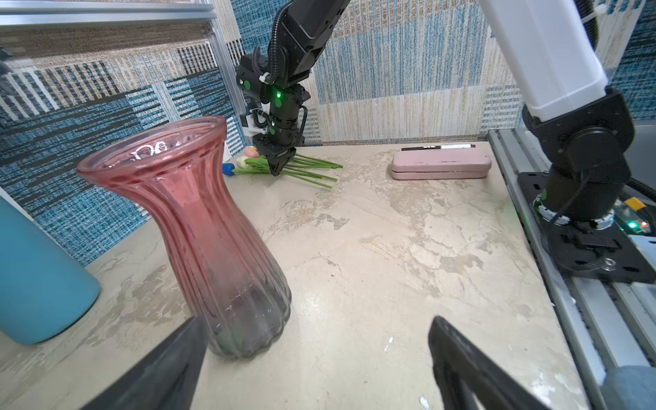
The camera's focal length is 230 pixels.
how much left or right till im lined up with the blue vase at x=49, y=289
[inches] Probably 13.9 in left.
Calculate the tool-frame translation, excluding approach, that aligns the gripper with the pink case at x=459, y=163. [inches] Move the gripper 10.5 in right and 1.8 in down.
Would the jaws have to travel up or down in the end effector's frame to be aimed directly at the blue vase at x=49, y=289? To aim directly at the blue vase at x=49, y=289, the end effector must shift, in its own frame, down.
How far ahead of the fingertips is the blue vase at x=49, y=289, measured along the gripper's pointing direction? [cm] Estimated 16.6 cm.
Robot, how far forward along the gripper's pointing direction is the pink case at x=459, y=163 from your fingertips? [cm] Approximately 33.4 cm.
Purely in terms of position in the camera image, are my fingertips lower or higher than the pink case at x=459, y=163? The fingertips are lower in the camera image.
